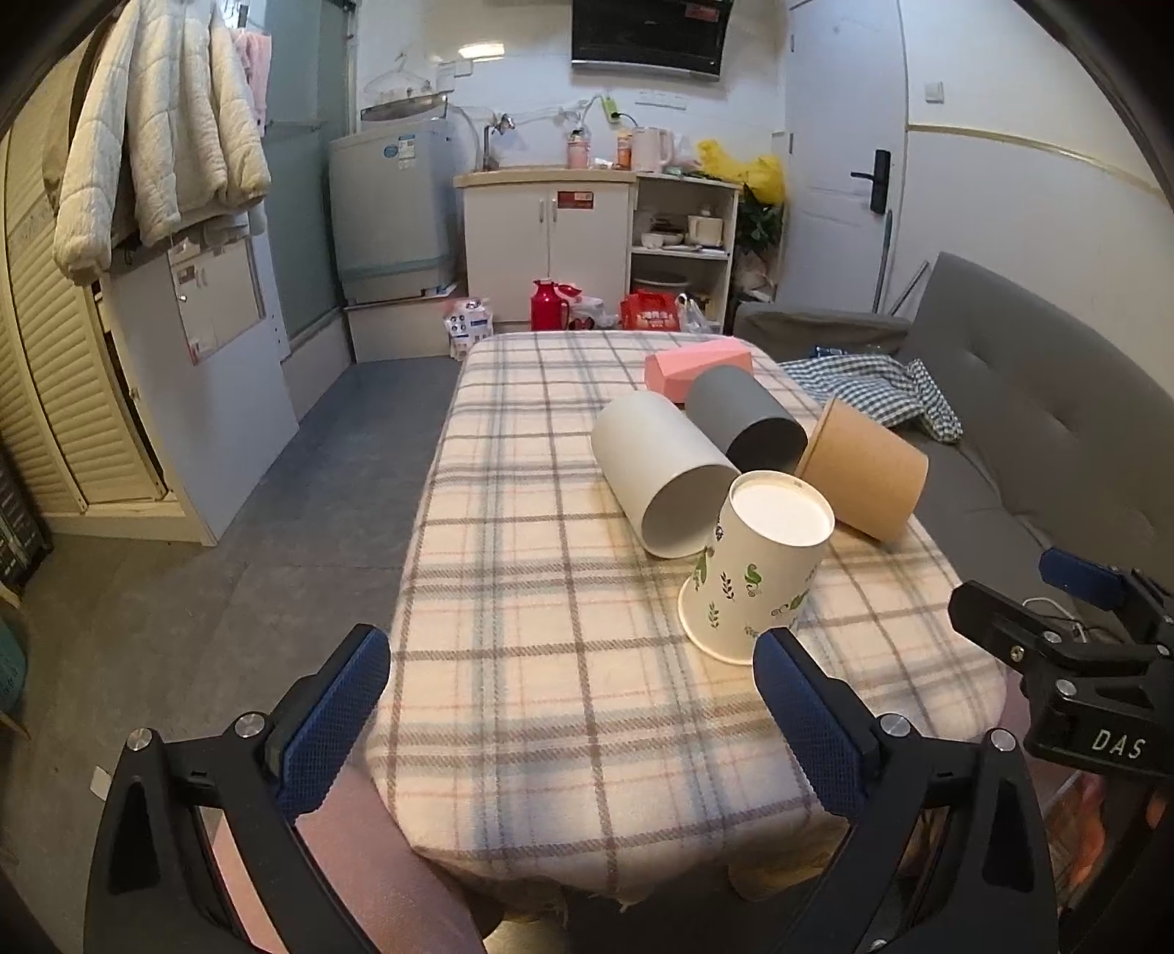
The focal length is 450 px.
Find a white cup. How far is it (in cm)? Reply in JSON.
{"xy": [666, 472], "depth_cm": 23.9}
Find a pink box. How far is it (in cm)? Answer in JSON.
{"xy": [670, 372], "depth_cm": 39.5}
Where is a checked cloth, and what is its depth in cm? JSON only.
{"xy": [552, 733], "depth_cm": 18.9}
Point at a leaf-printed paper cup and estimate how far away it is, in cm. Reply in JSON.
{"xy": [752, 577], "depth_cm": 18.7}
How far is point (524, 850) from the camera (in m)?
0.145
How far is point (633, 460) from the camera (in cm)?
26.3
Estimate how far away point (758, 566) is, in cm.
18.4
